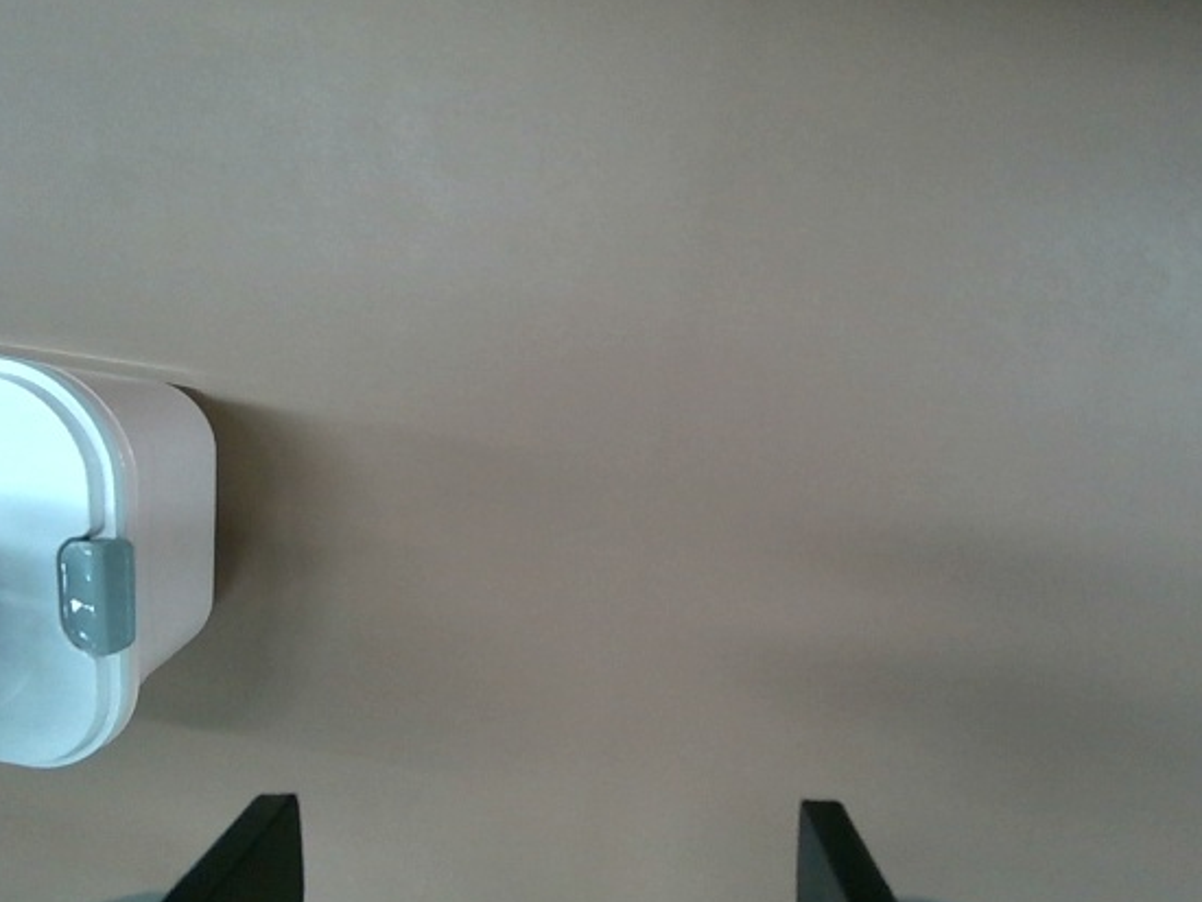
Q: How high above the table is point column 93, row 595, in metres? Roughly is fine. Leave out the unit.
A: 0.16
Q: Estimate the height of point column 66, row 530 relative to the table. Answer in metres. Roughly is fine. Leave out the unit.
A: 0.15
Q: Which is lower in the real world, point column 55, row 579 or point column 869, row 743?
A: point column 869, row 743
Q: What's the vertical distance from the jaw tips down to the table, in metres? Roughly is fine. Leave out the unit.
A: 0.42
